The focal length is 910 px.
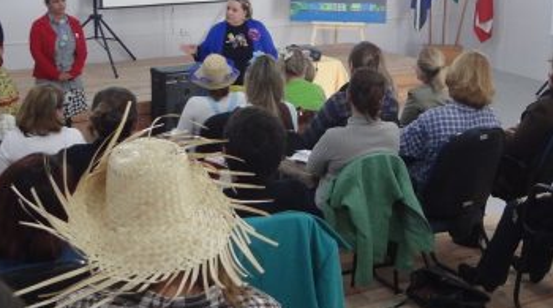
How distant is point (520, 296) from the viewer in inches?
162

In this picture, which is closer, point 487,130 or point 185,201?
point 185,201

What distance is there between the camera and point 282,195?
11.0 ft

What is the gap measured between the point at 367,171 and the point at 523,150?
116cm

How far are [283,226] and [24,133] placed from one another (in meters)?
1.87

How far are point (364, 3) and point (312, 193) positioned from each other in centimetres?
647

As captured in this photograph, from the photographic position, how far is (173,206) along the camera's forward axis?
1948mm

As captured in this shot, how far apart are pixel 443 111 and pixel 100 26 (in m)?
5.54

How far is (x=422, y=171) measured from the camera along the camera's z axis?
13.5ft

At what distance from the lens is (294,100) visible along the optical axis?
568 centimetres

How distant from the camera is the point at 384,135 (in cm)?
390

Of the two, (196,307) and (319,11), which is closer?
(196,307)

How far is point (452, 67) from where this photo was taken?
4262 millimetres

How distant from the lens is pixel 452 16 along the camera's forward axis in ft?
36.3

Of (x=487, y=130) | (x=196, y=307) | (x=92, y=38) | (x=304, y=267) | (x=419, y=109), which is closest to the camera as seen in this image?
(x=196, y=307)

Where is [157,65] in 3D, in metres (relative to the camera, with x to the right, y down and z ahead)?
(-1.16, -0.87, 9.00)

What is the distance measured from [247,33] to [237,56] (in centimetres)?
20

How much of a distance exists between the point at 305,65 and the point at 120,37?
3.80 meters

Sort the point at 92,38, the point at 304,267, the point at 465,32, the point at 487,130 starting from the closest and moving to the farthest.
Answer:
1. the point at 304,267
2. the point at 487,130
3. the point at 92,38
4. the point at 465,32

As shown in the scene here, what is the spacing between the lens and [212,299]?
192 cm

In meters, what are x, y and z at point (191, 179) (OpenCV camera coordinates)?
(-0.18, 0.06, 2.01)

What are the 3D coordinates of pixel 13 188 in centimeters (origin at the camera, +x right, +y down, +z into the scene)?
(-71, 9, 252)
